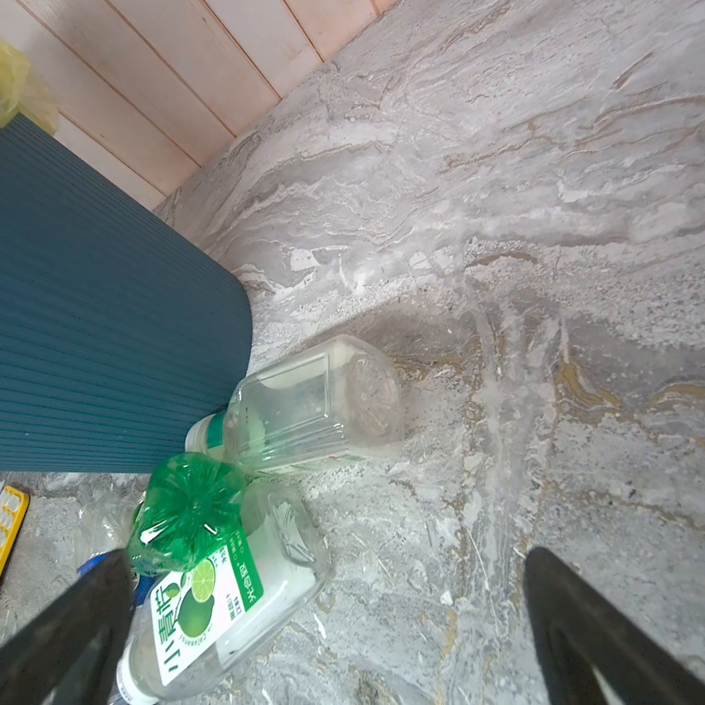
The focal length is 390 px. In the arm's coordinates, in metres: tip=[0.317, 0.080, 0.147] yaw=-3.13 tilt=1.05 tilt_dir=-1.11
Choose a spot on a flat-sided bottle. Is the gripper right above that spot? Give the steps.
Flat-sided bottle: at (217, 610)
Going straight down, the gripper lands at: (485, 554)
Error right in the image ≈ -0.142 m
Error up in the image ≈ -0.027 m
Image right, in the arm's axes = (cos(yaw), sin(yaw)) = (cos(-3.13), sin(-3.13)) = (-1.000, -0.012)
Image up, in the arm's axes = (-sin(yaw), cos(yaw)) = (0.012, -1.000)
Move = error right × image right + error up × image up = -0.142 × (-1.000, -0.012) + (-0.027) × (0.012, -1.000) = (0.142, 0.029) m
Goal = tip + move = (0.317, 0.080) + (0.142, 0.029) = (0.459, 0.109) m
Length of the move = √(0.142² + 0.029²) = 0.145 m
Lined up (within 0.02 m)? 0.145 ≥ 0.02, so no
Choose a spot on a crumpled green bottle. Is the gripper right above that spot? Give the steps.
Crumpled green bottle: at (185, 512)
Going straight down, the gripper lands at: (485, 554)
Error right in the image ≈ -0.126 m
Error up in the image ≈ 0.019 m
Image right, in the arm's axes = (cos(yaw), sin(yaw)) = (cos(-3.13), sin(-3.13)) = (-1.000, -0.012)
Image up, in the arm's axes = (-sin(yaw), cos(yaw)) = (0.012, -1.000)
Move = error right × image right + error up × image up = -0.126 × (-1.000, -0.012) + 0.019 × (0.012, -1.000) = (0.126, -0.017) m
Goal = tip + move = (0.317, 0.080) + (0.126, -0.017) = (0.443, 0.063) m
Length of the move = √(0.126² + (-0.017)²) = 0.127 m
Lined up (within 0.02 m)? 0.127 ≥ 0.02, so no
